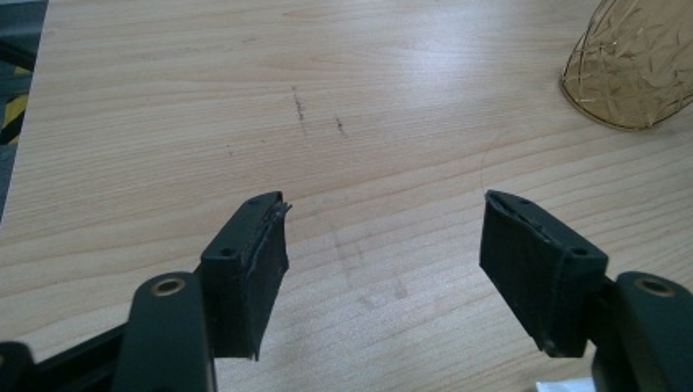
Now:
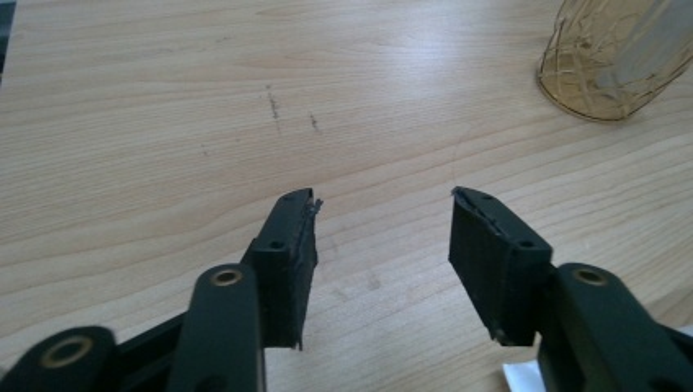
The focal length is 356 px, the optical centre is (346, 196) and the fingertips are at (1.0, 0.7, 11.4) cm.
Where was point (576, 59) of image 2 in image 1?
[601, 66]
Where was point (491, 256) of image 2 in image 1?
[538, 264]
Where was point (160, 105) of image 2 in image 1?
[187, 104]
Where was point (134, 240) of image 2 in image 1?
[159, 240]
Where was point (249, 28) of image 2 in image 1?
[275, 29]
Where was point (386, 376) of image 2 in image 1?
[413, 389]
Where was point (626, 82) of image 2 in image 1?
[652, 90]
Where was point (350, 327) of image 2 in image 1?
[376, 336]
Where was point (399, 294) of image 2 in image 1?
[427, 304]
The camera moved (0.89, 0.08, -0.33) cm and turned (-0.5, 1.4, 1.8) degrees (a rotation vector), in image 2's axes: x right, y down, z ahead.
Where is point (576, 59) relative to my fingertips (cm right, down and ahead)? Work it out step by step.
In image 1: (601, 66)
Lens distortion: small
Without the rotation = (601, 66) rotated by (0.5, -1.4, -1.8) degrees = (585, 57)
Parallax in x = 585 - 576 = 9 px, too small to triangulate
Depth ≈ 21.8 cm
Right of the camera ≈ 14.2 cm
Down from the camera ≈ -8.5 cm
Offset = (right, down, depth) - fingertips = (14.2, -8.5, 21.8) - (1.0, 0.7, 11.4) = (13.2, -9.2, 10.4) cm
If I closed now, would that point be between the fingertips? no
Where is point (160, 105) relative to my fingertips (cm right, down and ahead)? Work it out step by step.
In image 1: (187, 104)
Lens distortion: small
Without the rotation = (187, 104) rotated by (0.5, -1.4, -1.8) degrees = (173, 105)
Parallax in x = 173 - 160 = 13 px
Pixels from centre = 173 - 346 = -173 px
Depth = (focal length * move right - pixels from centre * move ahead) / parallax = (356 * 0.89 - (-173) * (-0.33)) / 13 = (316.84 - 57.09) / 13 = 259.75 / 13 = 20.0 cm
Right of the camera = (x - centre x) * depth / focal length = (160 - 346) * 20.0 / 356 = -10.4 cm
Down from the camera = (y - centre y) * depth / focal length = (105 - 196) * 20.0 / 356 = -5.1 cm
Offset = (right, down, depth) - fingertips = (-10.4, -5.1, 20.0) - (1.0, 0.7, 11.4) = (-11.4, -5.8, 8.6) cm
If I closed now, would that point be between the fingertips? no
